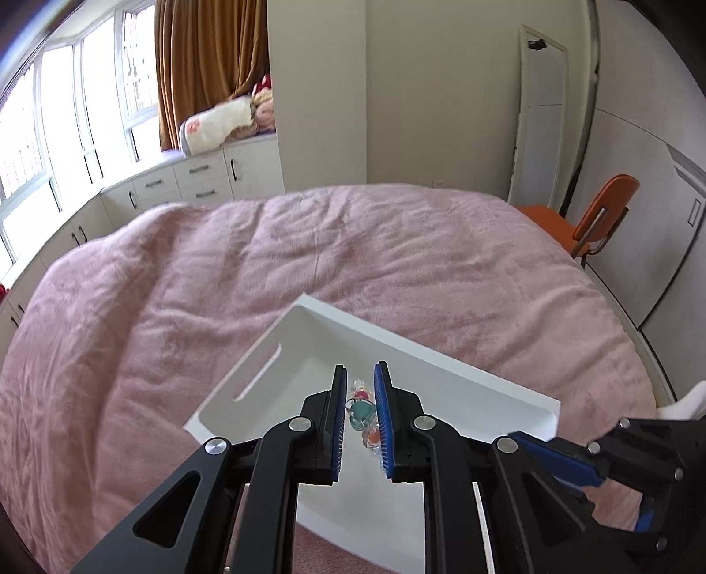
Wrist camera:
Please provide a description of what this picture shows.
The picture shows a robotic gripper above an open white container on a bed with a pink cover, in a room with windows, a curtain and pale cabinets.
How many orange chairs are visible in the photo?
One orange chair.
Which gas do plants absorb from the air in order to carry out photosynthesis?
Carbon dioxide.
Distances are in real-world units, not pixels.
Now find how far pixel [385, 285] is from pixel [422, 375].
Just about 21cm.
How far is pixel [275, 165] away from the slot handle at [260, 373]?
Roughly 137cm in a straight line.
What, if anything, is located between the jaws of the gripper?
A small, clear item with teal and reddish parts appears between the jaws.
Any idea how far pixel [230, 126] is from pixel [458, 199]?
Approximately 123cm.
